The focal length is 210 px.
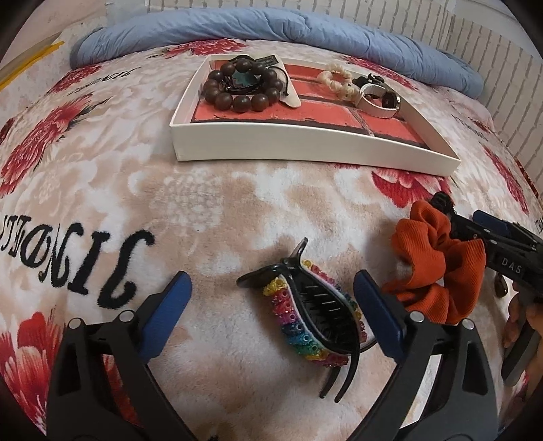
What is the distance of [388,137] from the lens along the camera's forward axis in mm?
227

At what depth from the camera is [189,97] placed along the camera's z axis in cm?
17.6

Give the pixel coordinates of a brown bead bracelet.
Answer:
(237, 84)

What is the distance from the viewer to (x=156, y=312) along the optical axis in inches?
2.73

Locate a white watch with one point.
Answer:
[377,100]

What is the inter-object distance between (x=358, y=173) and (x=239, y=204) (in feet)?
0.369

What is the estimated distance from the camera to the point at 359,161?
177 mm

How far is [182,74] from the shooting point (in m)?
0.276

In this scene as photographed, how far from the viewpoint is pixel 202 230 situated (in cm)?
12.9

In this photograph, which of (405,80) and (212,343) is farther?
(405,80)

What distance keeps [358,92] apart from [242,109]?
17.9 centimetres

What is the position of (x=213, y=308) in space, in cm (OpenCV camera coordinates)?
(-3.1, 5.0, 10.3)

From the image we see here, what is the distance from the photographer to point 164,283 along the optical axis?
0.348 feet

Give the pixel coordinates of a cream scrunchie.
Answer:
[335,79]

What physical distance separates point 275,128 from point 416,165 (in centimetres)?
16.3

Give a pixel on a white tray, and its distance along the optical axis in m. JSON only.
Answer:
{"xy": [305, 144], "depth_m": 0.156}

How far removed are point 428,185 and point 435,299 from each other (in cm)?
15.8

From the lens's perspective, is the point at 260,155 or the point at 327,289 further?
the point at 260,155

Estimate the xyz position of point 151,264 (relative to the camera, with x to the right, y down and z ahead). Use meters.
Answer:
(-0.073, 0.030, 0.110)

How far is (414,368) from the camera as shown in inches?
1.51

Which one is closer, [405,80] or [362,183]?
[362,183]
